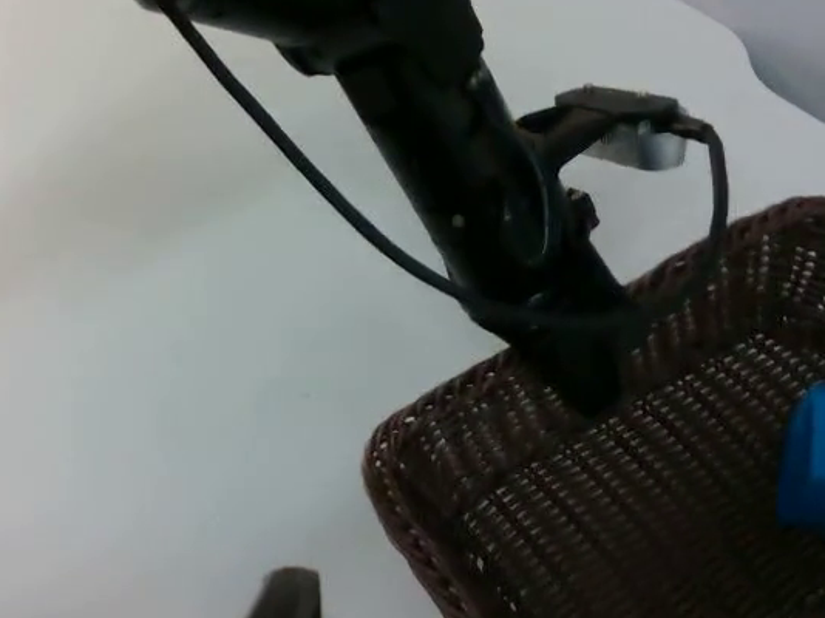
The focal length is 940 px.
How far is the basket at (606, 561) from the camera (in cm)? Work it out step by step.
Physical span ~ 22.3 cm
Edge pixels: (366, 461), (777, 461)
Apparent span = 777 - 366 = 411 px
Distance from the camera = focal length * physical span / apparent span = 940 * 22.3 / 411 = 51.0 cm
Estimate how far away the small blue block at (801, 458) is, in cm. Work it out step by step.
Physical span ~ 6.6 cm
Edge pixels: (801, 400), (801, 526)
Apparent span = 526 - 400 = 126 px
Distance from the camera = focal length * physical span / apparent span = 940 * 6.6 / 126 = 49.2 cm
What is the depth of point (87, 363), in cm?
58.9
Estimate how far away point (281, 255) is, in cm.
61.7
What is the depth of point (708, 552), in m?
0.483
